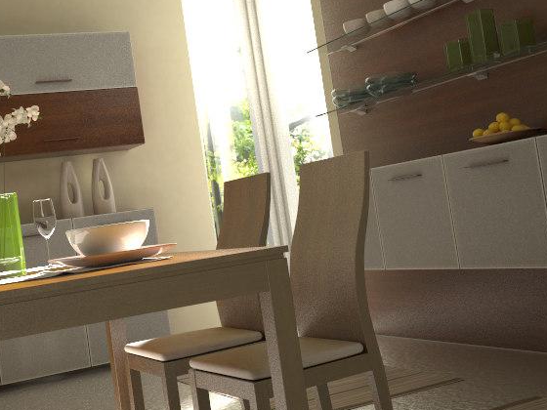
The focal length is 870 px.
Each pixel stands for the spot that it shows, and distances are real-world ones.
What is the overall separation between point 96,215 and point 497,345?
2614 mm

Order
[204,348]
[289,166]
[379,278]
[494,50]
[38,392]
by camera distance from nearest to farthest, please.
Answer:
[204,348], [494,50], [38,392], [379,278], [289,166]

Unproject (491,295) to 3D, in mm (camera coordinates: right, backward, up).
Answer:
(1142, -4680, -472)

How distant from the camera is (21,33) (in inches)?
230

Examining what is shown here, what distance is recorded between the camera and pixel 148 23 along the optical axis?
629 centimetres

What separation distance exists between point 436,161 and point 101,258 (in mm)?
2523

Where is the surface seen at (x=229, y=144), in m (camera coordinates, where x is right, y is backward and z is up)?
(-0.34, -6.66, 0.46)

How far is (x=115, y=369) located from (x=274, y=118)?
373cm

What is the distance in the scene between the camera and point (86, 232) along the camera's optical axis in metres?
2.28

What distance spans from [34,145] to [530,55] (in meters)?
3.08

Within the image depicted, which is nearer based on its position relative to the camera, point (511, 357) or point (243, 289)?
point (243, 289)

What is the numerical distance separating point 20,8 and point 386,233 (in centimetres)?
299

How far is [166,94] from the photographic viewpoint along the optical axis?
249 inches

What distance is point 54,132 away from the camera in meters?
5.55

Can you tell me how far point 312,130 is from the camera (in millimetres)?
6318

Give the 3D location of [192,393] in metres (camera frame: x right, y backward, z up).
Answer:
(-0.24, -2.63, -0.57)

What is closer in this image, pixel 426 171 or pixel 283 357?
pixel 283 357

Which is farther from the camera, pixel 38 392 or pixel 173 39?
pixel 173 39

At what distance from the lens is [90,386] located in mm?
5143

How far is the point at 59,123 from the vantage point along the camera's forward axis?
5574 mm

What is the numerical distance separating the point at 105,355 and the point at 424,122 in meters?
2.51

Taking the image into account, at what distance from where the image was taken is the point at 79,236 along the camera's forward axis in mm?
2295

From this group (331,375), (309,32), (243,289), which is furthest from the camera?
(309,32)
